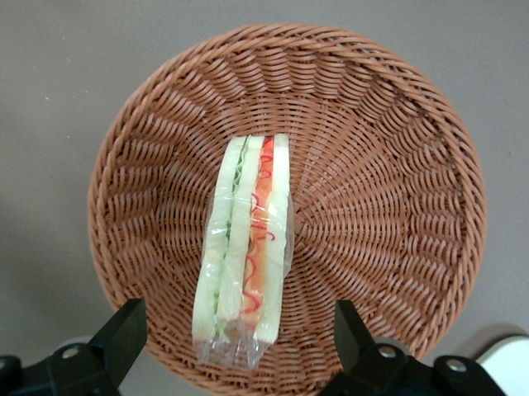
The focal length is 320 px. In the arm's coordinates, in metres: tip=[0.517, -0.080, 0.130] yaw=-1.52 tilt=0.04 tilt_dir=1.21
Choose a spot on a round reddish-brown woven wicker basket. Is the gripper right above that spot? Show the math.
Round reddish-brown woven wicker basket: at (388, 189)
Where the gripper would land: (245, 292)
Offset right in the picture ~ 0.112 m
Offset up in the picture ~ 0.045 m
Picture right, in the arm's axes = (cos(yaw), sin(yaw)) = (cos(-1.52), sin(-1.52)) = (0.051, -0.999)
Picture up, in the arm's axes = (-sin(yaw), cos(yaw)) = (0.999, 0.051)
Move = offset right * picture right + offset up * picture up = 0.112 * (0.051, -0.999) + 0.045 * (0.999, 0.051) = (0.051, -0.110) m
Goal = tip + move = (0.517, -0.080) + (0.051, -0.110) = (0.568, -0.190) m
Length of the move = sqrt(0.051**2 + (-0.110)**2) = 0.121 m
Lined up (within 0.02 m)? 0.121 >= 0.02, so no
